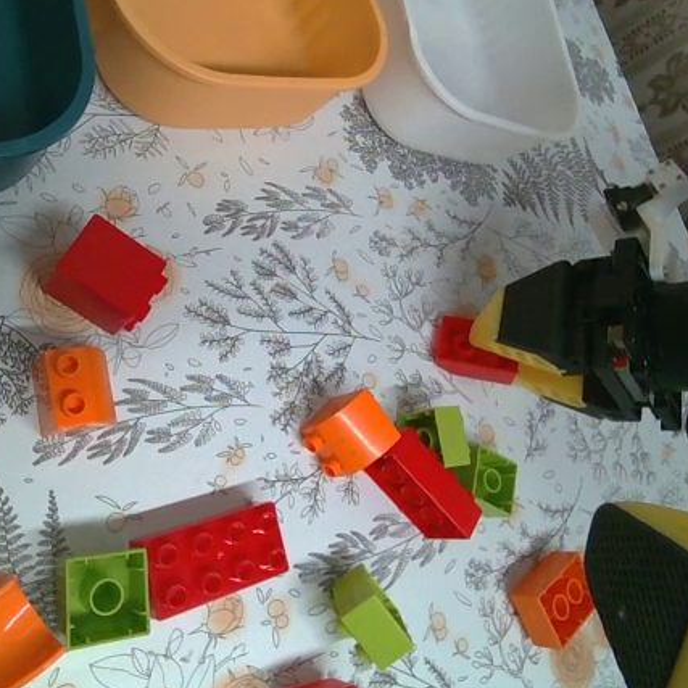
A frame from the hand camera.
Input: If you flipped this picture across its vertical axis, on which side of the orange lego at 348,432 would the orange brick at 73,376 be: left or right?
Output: right
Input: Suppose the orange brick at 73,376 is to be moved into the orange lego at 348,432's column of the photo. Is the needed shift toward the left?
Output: no
